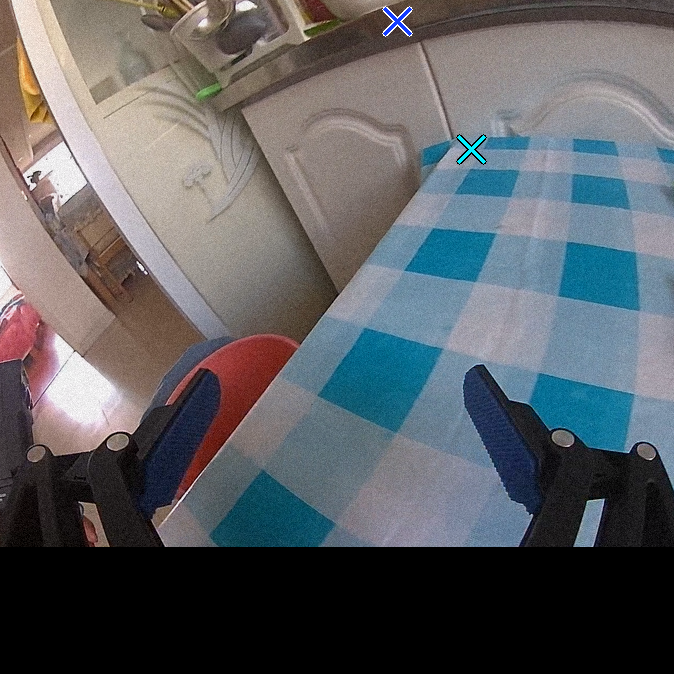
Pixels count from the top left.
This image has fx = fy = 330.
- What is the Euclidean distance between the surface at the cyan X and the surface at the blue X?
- 7.4 inches
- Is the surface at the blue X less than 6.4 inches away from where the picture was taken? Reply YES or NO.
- NO
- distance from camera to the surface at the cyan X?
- 14.4 inches
